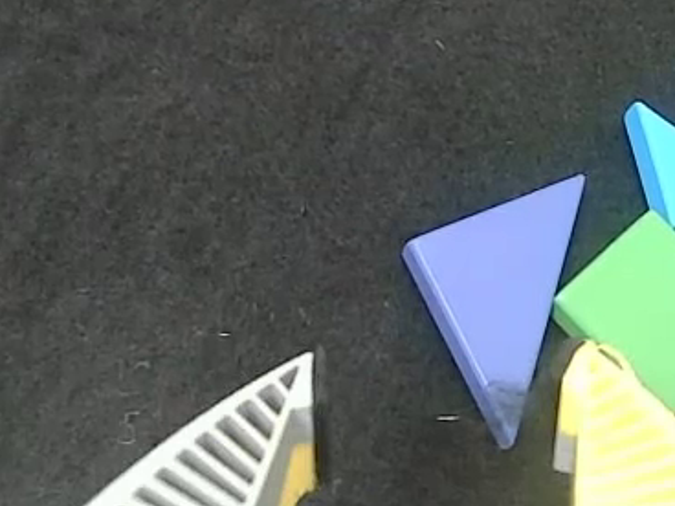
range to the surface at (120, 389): 17.0 cm
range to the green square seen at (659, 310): 18.0 cm
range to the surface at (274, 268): 18.3 cm
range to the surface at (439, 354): 18.1 cm
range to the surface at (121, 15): 20.0 cm
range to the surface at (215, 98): 19.5 cm
